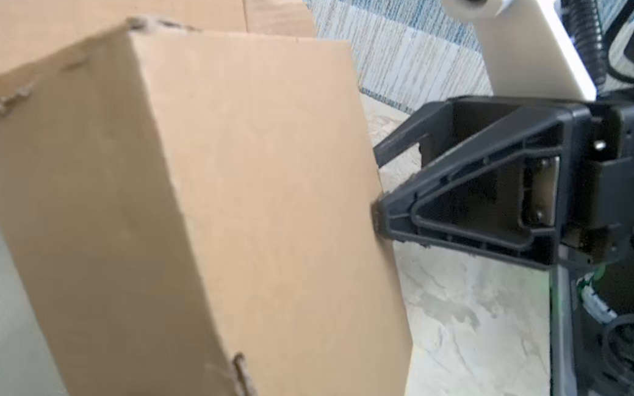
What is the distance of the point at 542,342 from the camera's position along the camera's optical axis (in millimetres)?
350

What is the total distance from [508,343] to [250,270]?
309 mm

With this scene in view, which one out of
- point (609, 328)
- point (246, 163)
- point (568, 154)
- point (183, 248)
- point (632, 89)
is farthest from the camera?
point (609, 328)

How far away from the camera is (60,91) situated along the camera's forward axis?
0.215 feet

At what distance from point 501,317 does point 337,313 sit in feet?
0.90

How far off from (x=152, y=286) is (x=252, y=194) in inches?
1.15

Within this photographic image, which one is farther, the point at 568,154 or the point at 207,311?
the point at 568,154

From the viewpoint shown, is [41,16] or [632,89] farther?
[632,89]

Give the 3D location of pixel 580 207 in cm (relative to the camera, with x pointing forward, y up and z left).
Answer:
(19.3, -0.4, -11.0)

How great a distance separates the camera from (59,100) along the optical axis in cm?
6.6

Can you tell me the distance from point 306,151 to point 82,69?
0.234ft

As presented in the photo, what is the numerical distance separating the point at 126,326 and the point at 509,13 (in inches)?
7.97

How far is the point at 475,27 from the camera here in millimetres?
217

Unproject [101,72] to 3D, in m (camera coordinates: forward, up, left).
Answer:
(0.064, 0.020, 0.036)

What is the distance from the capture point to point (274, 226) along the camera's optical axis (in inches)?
3.88

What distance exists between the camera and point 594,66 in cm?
21.0

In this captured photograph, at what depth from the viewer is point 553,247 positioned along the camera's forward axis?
0.19m

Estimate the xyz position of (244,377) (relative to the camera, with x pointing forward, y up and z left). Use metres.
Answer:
(0.078, -0.032, 0.014)

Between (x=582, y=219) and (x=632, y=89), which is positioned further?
(x=632, y=89)

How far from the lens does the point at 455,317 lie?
33.9cm

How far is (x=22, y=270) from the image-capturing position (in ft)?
0.25

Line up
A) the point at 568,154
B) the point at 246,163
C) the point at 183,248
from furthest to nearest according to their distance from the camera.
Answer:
the point at 568,154 → the point at 246,163 → the point at 183,248
